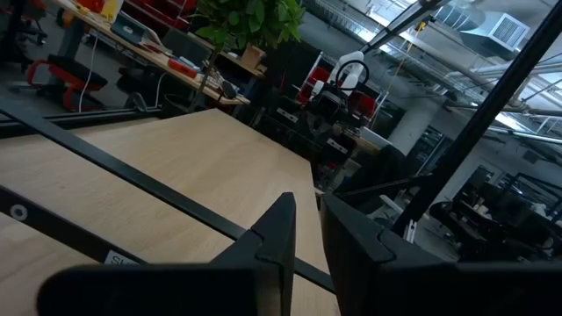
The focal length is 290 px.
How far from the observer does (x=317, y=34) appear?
16.154 feet

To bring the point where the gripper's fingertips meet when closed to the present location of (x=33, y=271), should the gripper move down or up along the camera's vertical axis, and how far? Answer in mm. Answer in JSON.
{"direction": "down", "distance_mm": 79}

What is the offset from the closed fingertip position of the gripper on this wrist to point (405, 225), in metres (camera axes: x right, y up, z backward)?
(0.332, -0.161, -0.683)

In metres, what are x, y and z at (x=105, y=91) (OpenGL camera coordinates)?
(-1.815, 0.709, -2.890)

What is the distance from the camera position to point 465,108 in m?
4.728

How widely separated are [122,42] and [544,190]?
20.771 ft

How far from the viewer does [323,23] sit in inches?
192.28

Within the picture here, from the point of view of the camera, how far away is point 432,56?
4659mm

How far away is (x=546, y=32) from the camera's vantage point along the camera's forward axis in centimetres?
64.5

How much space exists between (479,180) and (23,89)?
6.337 metres

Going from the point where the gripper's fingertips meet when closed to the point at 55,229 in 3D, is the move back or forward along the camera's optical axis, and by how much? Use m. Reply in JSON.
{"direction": "forward", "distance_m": 0.023}

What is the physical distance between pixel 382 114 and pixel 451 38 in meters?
1.531

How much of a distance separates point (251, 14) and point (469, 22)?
4188 mm

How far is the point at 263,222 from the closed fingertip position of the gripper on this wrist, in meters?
0.034

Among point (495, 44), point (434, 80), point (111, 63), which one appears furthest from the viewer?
point (434, 80)

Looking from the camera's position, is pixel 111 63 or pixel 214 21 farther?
pixel 111 63

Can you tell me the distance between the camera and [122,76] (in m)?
2.698

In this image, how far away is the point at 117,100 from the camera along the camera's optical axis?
3.014 m

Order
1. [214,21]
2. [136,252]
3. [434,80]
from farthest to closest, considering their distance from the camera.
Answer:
[434,80] → [214,21] → [136,252]

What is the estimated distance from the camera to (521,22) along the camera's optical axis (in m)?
3.382

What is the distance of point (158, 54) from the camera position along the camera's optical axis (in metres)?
2.306

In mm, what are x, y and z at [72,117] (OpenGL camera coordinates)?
(-369, 77, -493)

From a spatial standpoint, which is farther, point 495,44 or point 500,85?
point 495,44

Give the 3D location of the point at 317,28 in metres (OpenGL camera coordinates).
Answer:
(0.598, 2.297, -4.914)

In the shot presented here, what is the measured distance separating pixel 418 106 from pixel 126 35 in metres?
4.508

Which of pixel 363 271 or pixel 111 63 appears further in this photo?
pixel 111 63

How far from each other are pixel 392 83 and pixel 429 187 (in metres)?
4.708
